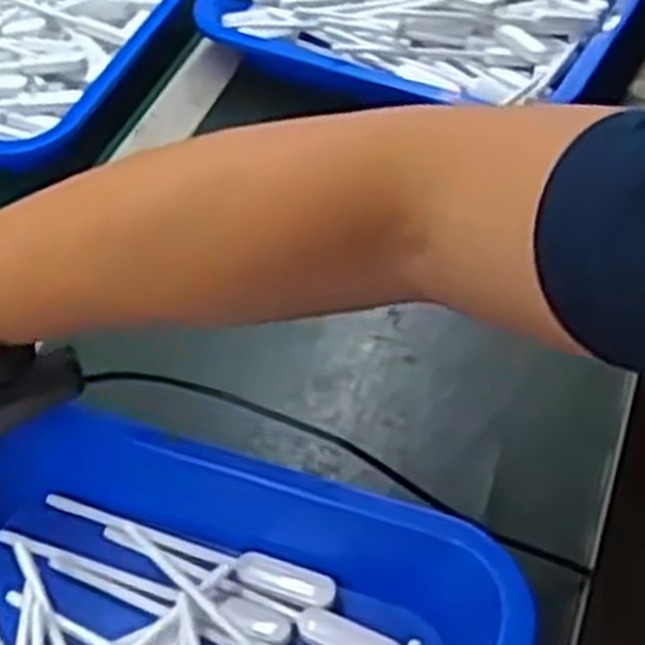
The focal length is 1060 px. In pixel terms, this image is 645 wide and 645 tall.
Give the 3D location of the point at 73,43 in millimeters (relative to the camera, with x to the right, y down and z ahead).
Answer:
(-171, -192, 702)

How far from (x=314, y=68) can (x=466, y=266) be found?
1.093 ft

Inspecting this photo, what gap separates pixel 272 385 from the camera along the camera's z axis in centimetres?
54.9

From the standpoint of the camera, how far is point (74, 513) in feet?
1.644

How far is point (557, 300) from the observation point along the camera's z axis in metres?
0.352

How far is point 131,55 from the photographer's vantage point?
671 millimetres

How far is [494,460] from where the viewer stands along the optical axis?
1.759 ft

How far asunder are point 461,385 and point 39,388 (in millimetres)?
217

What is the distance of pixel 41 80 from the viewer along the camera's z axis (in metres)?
0.680

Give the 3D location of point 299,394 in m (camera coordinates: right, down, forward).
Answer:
(-0.013, 0.036, 0.549)

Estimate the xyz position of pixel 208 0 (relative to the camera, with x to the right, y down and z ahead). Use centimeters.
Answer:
(-7.8, -22.1, 70.6)

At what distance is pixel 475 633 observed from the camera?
450 mm

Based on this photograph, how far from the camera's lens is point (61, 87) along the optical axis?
26.73 inches

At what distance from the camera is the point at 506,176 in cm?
35.8
